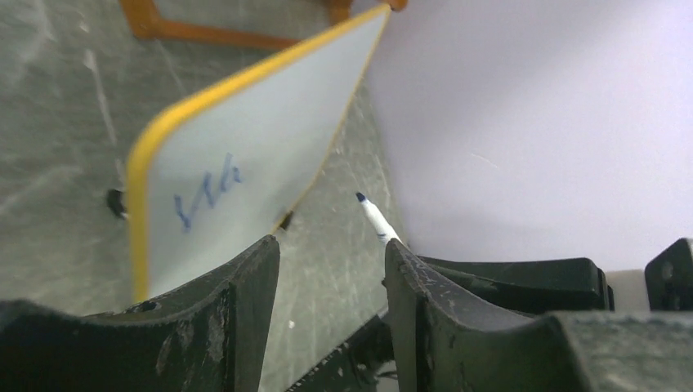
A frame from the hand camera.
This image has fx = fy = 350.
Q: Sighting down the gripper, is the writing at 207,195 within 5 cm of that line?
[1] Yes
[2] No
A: 2
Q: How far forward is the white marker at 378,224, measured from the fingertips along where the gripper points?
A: 2.5 cm
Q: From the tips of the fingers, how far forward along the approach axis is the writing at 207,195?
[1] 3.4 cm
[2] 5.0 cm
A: 2
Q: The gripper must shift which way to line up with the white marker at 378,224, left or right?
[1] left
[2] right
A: 2
